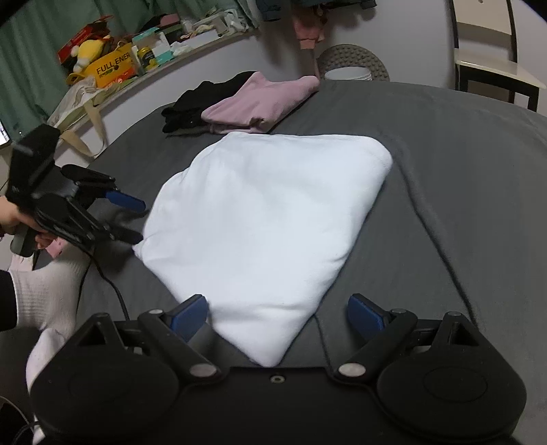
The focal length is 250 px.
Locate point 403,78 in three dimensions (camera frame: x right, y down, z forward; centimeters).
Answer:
(74.2, -95.2, 116.0)

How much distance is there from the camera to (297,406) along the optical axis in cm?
4.4

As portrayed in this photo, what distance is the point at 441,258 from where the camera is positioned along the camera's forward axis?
16.6 centimetres

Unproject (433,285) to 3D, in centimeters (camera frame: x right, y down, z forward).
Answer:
(11.0, 3.4, 15.6)

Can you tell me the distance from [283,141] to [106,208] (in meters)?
0.365

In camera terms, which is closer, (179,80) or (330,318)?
(330,318)

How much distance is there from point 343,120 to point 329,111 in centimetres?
4.2

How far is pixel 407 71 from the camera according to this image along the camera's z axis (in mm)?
1105

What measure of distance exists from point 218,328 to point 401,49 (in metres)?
1.590

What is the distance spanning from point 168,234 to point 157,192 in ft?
0.530

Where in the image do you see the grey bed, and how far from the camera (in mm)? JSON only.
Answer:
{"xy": [444, 164], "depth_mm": 221}

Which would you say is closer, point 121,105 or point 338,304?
point 338,304

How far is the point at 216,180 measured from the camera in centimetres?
24.5

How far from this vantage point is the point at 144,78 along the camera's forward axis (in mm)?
696

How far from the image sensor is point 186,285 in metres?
0.191

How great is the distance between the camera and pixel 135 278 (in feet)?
0.822

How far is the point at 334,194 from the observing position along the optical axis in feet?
0.621

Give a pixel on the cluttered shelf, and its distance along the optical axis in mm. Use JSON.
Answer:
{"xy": [144, 65], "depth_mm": 716}

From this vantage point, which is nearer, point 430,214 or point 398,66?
point 430,214
